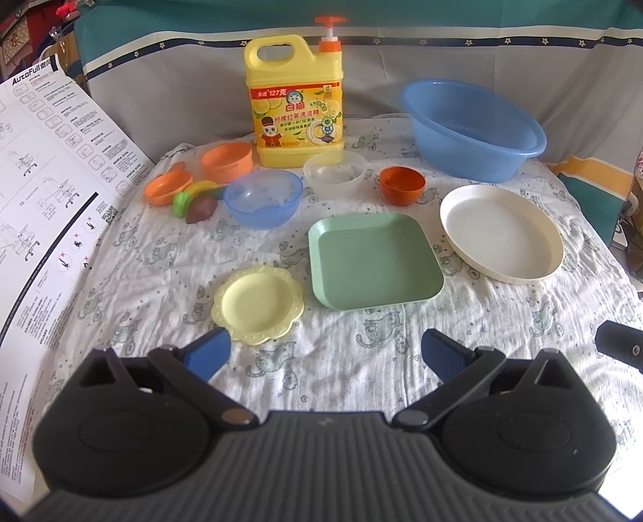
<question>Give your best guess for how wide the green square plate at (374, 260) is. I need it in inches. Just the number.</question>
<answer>5.7</answer>
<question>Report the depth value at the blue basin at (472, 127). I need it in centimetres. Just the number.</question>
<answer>53.7</answer>
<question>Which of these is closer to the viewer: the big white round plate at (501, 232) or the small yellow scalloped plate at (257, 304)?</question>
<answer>small yellow scalloped plate</answer>
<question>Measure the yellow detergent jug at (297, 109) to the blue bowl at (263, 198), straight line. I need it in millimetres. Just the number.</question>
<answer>150</answer>
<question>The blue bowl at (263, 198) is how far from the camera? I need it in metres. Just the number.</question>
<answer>0.415</answer>
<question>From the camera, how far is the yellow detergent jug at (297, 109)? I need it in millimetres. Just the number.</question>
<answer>417</answer>
